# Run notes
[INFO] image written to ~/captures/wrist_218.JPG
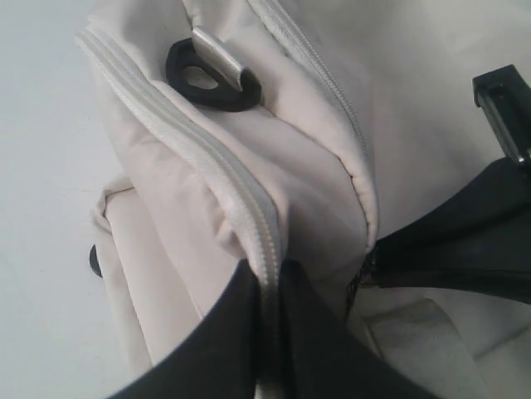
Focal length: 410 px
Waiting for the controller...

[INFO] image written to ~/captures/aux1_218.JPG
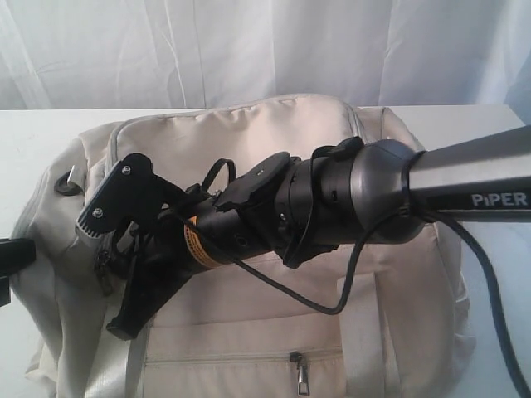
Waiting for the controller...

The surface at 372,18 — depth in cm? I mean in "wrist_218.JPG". 30.2 centimetres.
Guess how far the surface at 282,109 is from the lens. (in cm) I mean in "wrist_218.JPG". 15.8 centimetres.
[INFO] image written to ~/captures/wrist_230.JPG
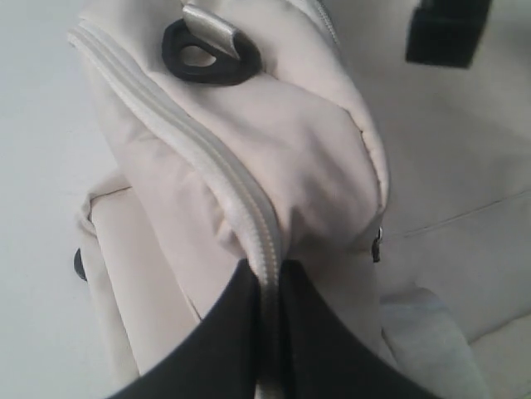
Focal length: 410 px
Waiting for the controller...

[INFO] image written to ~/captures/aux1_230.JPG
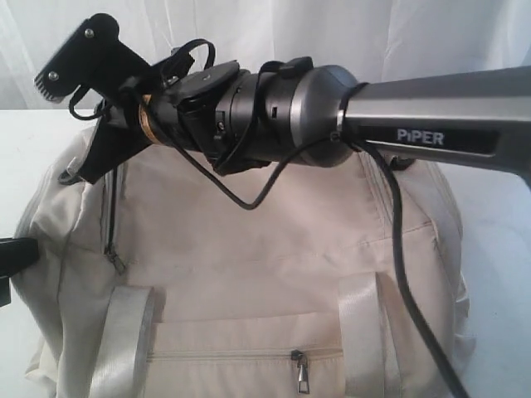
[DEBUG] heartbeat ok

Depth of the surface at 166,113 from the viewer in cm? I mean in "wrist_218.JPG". 13.6 centimetres.
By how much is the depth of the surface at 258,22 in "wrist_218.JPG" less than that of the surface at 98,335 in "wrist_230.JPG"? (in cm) 5.0 centimetres.
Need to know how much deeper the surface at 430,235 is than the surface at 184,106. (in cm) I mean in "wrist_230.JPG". 10.7 centimetres.
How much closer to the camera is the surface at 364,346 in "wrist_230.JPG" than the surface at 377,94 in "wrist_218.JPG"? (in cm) 21.0 centimetres.
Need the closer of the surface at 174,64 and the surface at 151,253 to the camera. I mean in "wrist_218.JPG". The surface at 174,64.
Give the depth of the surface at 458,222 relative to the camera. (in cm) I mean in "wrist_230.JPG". 25.0 centimetres.
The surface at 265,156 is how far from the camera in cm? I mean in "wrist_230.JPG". 12.5 centimetres.
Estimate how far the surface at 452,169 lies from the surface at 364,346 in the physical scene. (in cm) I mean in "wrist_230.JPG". 22.1 centimetres.
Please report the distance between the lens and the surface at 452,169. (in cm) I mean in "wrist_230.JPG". 26.8 centimetres.
